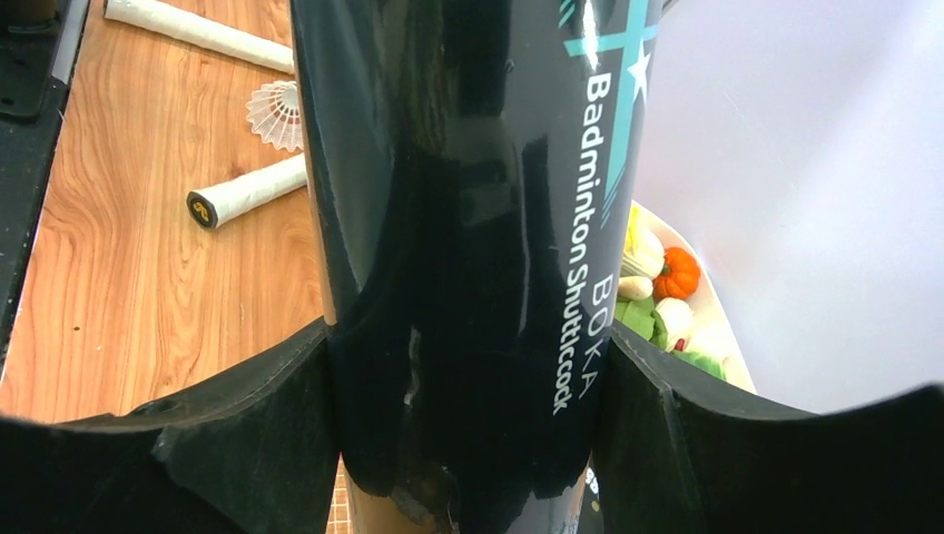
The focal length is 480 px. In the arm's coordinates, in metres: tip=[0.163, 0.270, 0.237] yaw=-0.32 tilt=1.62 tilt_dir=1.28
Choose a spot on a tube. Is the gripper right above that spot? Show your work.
Tube: pixel (468, 167)
Going straight down, the gripper lands at: (233, 498)
Gap right in the image ≈ -0.042 m, ignoring height (the point only appears right of the landing spot because of the viewpoint)
Gap up in the image ≈ -0.029 m, ignoring height (the point only appears above the landing spot because of the viewpoint)
Image right, in the arm's axes = (cos(yaw), sin(yaw)) = (cos(-0.32), sin(-0.32)) = (0.949, -0.315)
Image up, in the arm's axes = (-sin(yaw), cos(yaw)) = (0.315, 0.949)
Move = gap right * image right + gap up * image up = -0.042 * (0.949, -0.315) + (-0.029) * (0.315, 0.949) = (-0.049, -0.014) m
New position = tip + move = (0.163, 0.270) + (-0.049, -0.014) = (0.114, 0.256) m
Length of the move = sqrt((-0.049)^2 + (-0.014)^2) = 0.051 m
Lined up (within 0.02 m)? 0.051 >= 0.02, so no
